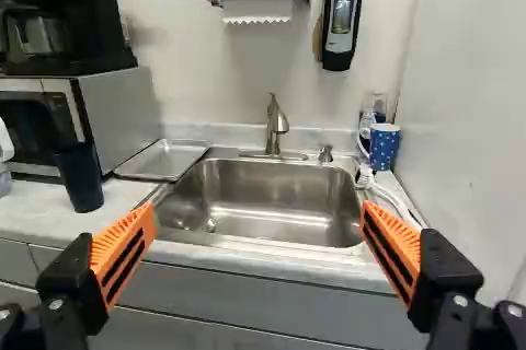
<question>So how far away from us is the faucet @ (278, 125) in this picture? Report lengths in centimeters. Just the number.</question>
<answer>94.0</answer>
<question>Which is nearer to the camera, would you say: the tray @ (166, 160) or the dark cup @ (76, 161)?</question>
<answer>dark cup</answer>
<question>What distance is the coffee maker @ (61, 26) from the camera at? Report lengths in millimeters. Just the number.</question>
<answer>775</answer>
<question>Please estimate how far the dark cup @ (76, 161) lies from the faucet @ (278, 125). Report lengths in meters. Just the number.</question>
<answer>0.612</answer>
